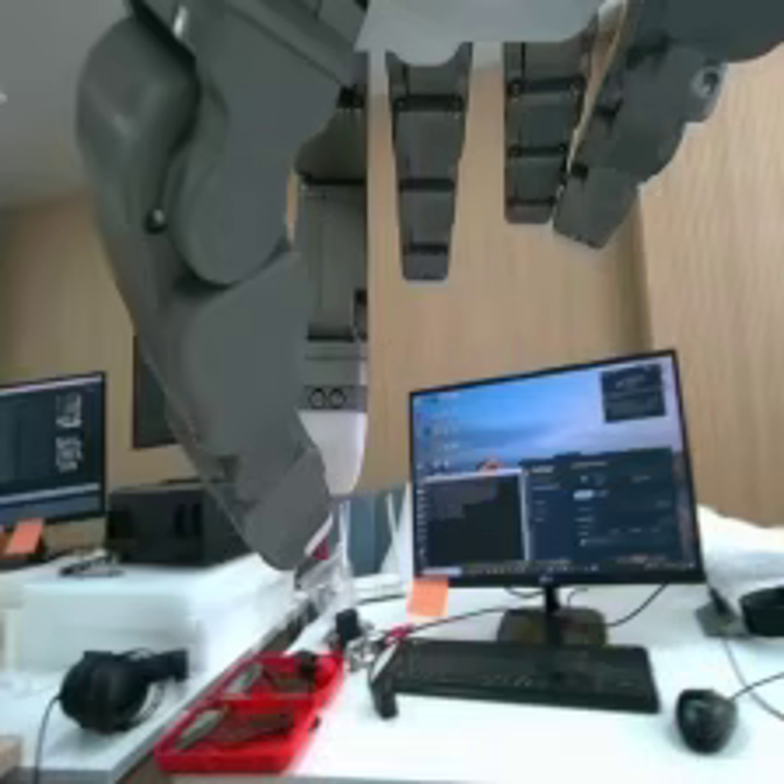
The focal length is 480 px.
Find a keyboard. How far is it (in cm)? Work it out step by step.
Pixel: (600, 680)
Opposite edges: (390, 669), (652, 681)
Apparent size = sqrt((652 - 390)^2 + (681 - 669)^2) = 262 px
Actual size: about 42.1 cm
Distance = focal length * actual size / apparent size = 480 * 42.1 / 262 = 77.1 cm
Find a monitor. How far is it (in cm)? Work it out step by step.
Pixel: (582, 474)
Opposite edges: (415, 475), (688, 468)
Apparent size = sqrt((688 - 415)^2 + (475 - 468)^2) = 273 px
Actual size: about 52.6 cm
Distance = focal length * actual size / apparent size = 480 * 52.6 / 273 = 92.5 cm
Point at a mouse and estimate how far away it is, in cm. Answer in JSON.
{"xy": [705, 719], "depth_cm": 59.6}
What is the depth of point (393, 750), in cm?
66.1
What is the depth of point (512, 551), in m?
0.961
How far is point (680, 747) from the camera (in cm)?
59.9
